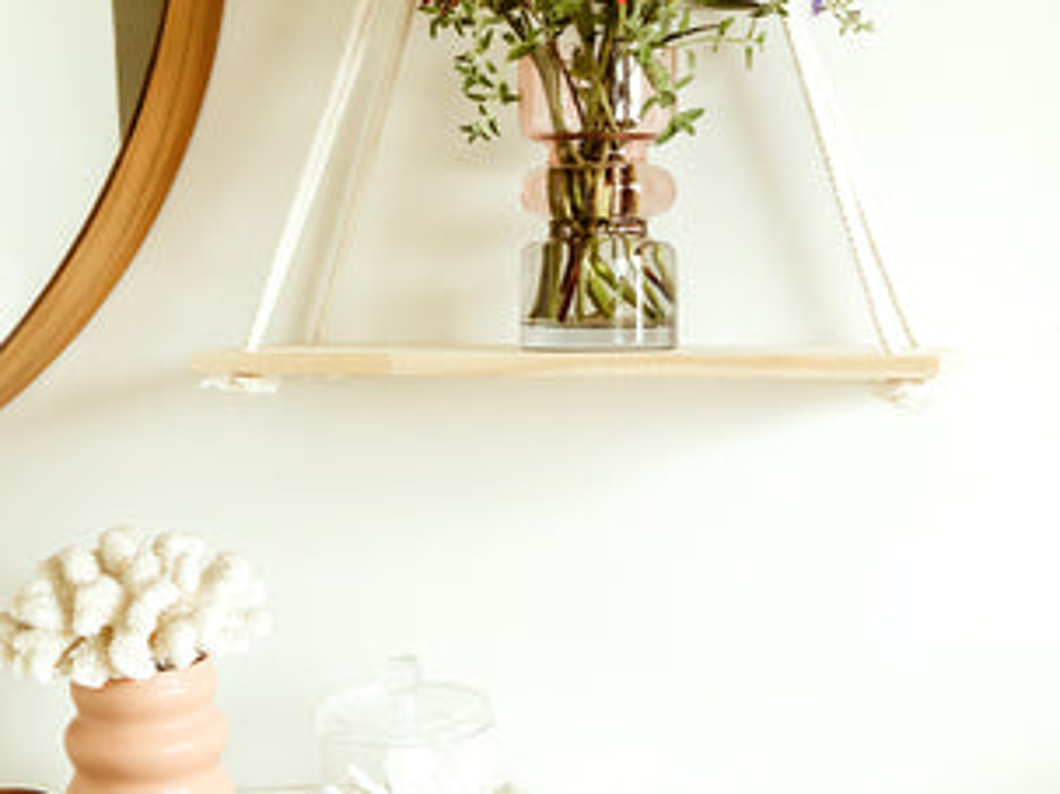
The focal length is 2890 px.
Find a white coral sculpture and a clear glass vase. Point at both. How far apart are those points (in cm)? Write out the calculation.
White coral sculpture: pixel (127, 610), depth ≈ 157.7 cm
Clear glass vase: pixel (592, 208), depth ≈ 159.8 cm
Offset in the image plane ≈ 33.6 cm
Depth offset = 159.8 - 157.7 = 2.1 cm
Total distance = √(offset in the image plane² + depth offset²) = √(33.6² + 2.1²) = 33.7 cm
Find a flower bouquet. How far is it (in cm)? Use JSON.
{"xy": [610, 26], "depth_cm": 159.6}
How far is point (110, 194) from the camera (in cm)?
172.7
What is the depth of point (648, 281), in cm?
159.1
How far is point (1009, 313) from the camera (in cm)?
164.2
